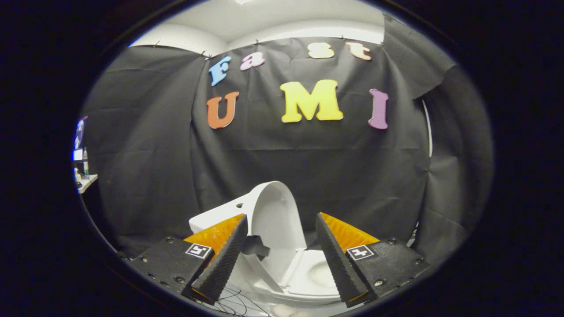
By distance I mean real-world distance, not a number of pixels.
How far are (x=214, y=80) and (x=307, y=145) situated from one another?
115.8cm

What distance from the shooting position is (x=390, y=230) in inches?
29.24

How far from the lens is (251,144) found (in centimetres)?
102.9

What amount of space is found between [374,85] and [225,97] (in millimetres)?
1193

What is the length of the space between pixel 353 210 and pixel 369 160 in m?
0.431

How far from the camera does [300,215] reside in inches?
40.18

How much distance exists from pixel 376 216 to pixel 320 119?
0.912 metres

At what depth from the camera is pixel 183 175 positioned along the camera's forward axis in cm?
105.2

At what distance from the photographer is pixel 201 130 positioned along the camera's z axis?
42.97 inches

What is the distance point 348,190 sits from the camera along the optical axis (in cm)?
89.8

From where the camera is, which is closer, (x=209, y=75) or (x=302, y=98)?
(x=302, y=98)

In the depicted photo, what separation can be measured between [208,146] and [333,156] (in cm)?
100.2

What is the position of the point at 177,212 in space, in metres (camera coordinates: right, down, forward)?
(-1.012, 0.556, 0.933)

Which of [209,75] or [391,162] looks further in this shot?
[209,75]

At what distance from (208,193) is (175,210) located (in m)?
0.412

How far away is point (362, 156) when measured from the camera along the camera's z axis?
2.753 feet

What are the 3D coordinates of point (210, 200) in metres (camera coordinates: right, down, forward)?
(-0.709, 0.429, 1.154)

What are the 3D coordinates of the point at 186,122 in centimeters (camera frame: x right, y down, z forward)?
(-95.3, -41.9, 105.7)

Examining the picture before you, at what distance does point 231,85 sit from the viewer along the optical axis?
1023 mm

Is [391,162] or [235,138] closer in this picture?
[391,162]

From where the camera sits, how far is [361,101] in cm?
76.5
